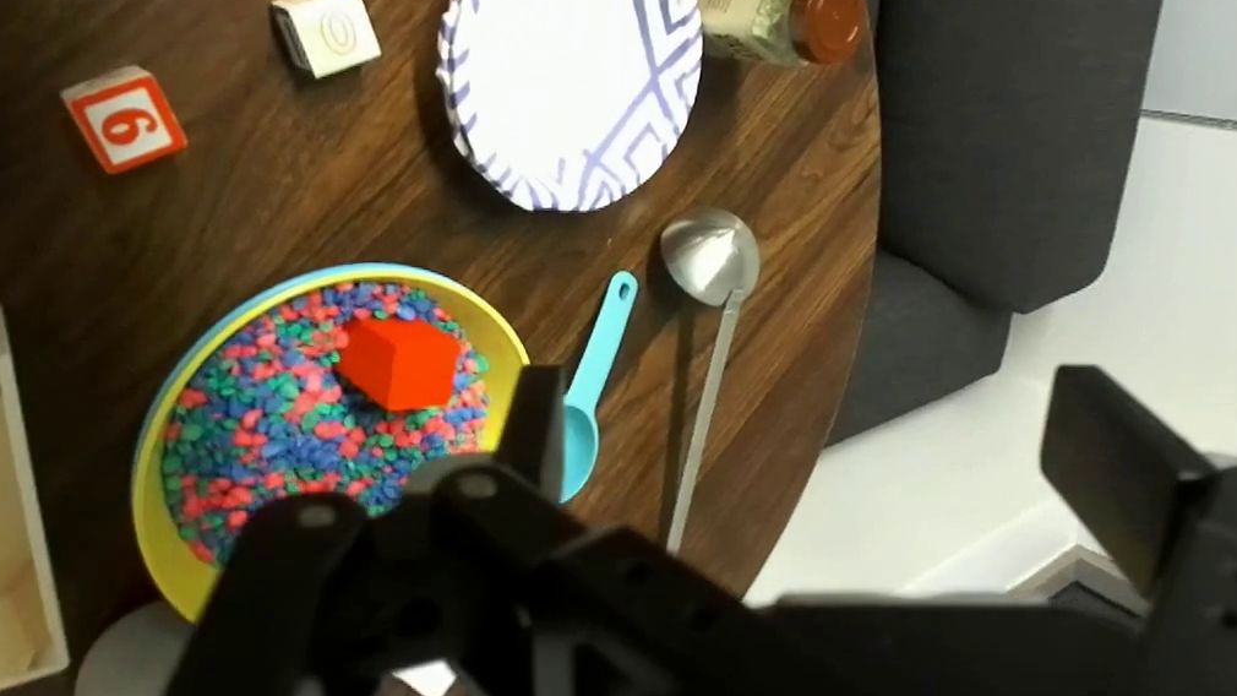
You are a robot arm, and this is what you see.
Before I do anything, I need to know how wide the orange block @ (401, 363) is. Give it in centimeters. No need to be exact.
4
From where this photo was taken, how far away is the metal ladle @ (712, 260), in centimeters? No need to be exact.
53
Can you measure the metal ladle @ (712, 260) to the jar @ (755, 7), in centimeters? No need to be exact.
15
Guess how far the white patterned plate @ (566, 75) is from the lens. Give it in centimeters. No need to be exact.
47
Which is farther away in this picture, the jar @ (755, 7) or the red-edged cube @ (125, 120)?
jar
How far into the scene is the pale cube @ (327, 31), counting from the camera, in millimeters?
371
